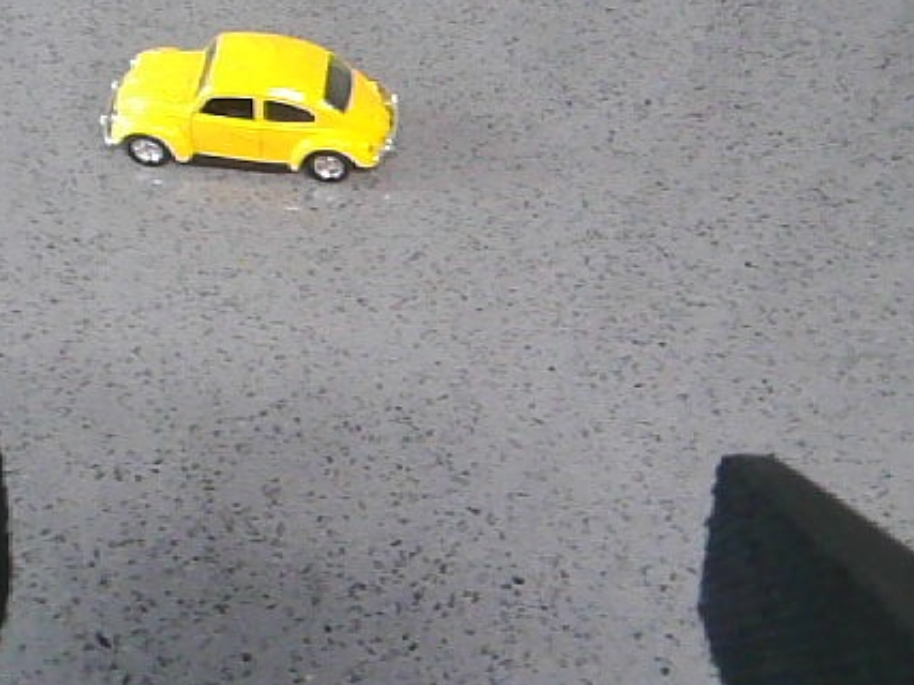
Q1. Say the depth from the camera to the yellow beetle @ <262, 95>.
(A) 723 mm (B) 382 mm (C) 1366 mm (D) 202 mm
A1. B

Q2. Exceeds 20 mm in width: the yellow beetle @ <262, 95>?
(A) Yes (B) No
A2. A

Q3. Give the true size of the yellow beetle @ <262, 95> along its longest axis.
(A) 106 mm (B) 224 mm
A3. A

